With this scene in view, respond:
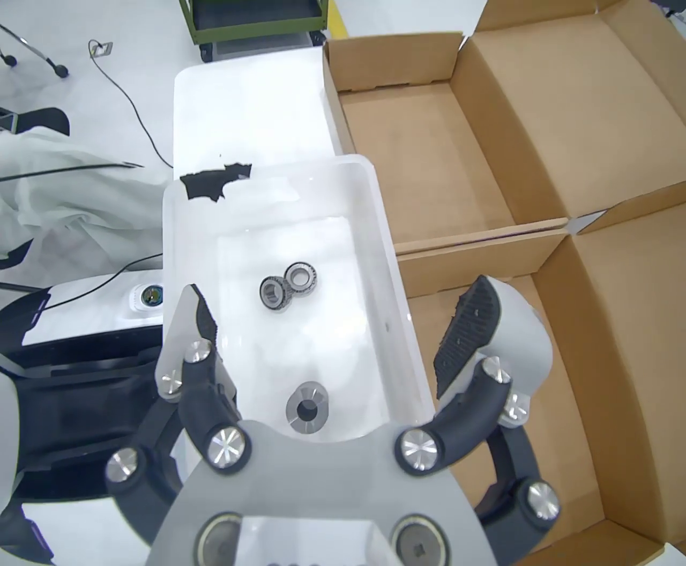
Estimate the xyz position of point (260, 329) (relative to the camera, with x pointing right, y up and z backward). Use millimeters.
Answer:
(-83, -64, -290)

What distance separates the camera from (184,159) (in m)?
0.356

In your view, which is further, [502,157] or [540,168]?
[502,157]

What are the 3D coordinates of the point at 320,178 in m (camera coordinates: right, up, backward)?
(-0.013, 0.096, -0.261)

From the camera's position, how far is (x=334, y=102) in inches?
12.82

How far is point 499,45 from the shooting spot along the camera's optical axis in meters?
0.328

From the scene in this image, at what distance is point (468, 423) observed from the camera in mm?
65

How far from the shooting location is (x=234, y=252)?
31.6 centimetres

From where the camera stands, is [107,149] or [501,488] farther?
[107,149]

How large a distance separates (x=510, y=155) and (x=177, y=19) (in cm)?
200.6

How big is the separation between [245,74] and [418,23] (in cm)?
169.9

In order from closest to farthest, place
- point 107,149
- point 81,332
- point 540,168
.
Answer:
point 540,168, point 81,332, point 107,149

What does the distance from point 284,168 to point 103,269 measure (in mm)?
970

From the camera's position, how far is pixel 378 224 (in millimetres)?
224

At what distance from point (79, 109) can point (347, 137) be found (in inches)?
63.22

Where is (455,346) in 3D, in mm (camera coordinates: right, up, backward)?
(45, -27, -94)

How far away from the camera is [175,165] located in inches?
13.90

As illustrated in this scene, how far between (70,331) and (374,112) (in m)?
0.697

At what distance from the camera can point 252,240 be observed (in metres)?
0.321

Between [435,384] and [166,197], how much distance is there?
12.81 inches

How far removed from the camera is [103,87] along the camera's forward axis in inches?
46.21

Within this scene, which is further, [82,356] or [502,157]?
[82,356]

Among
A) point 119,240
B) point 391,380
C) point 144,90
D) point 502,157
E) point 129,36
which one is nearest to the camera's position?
point 391,380
